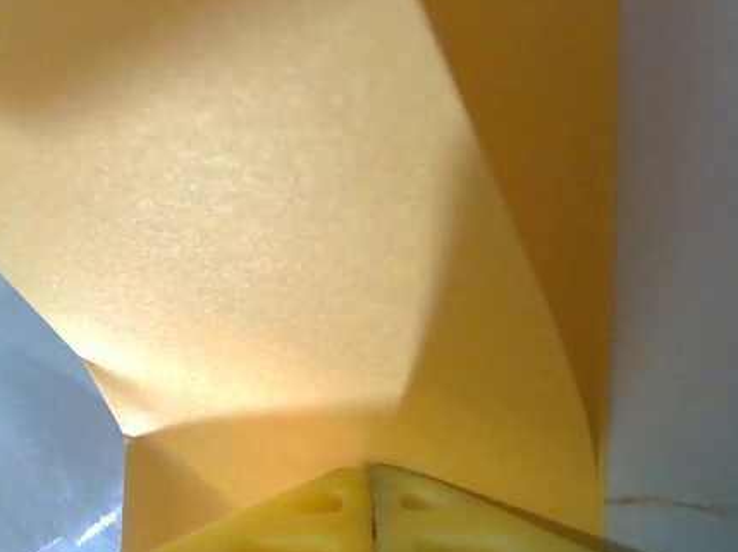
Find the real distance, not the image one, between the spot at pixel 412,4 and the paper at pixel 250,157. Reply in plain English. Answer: Straight-line distance, the spot at pixel 412,4 to the paper at pixel 250,157: 1.2 inches.
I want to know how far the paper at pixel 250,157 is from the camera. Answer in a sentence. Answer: The image puts the paper at pixel 250,157 at a depth of 3.3 inches.
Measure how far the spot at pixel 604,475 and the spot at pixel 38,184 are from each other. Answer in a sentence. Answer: The distance of the spot at pixel 604,475 from the spot at pixel 38,184 is about 4.0 inches.
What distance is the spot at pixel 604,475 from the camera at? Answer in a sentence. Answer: Seen from the camera, the spot at pixel 604,475 lies at a depth of 2.8 inches.
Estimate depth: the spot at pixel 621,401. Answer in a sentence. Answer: The camera is separated from the spot at pixel 621,401 by 2.6 inches.
